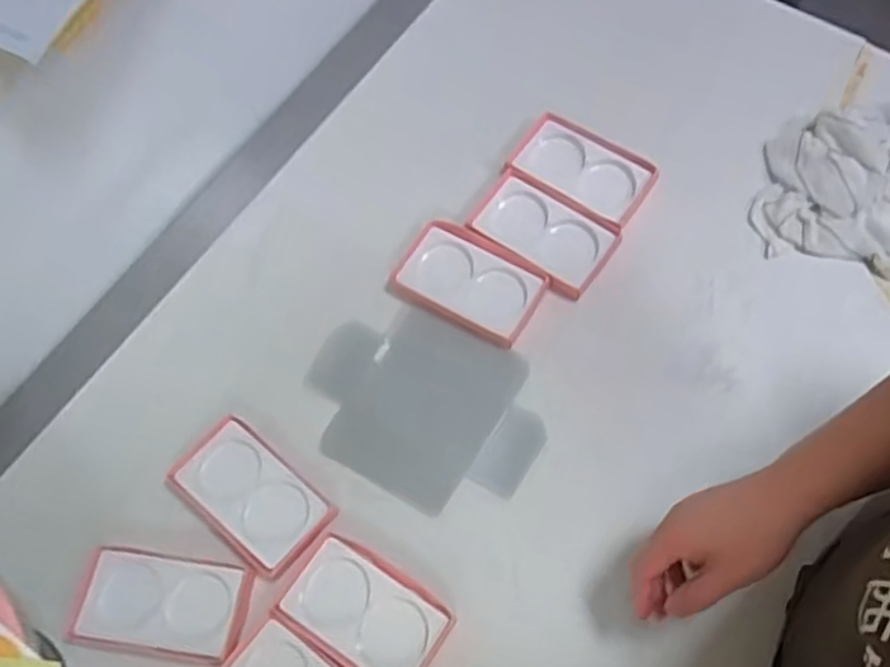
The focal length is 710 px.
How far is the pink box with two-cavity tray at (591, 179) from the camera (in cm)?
76.5
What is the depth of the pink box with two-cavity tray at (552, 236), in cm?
74.5
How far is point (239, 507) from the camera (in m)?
0.648
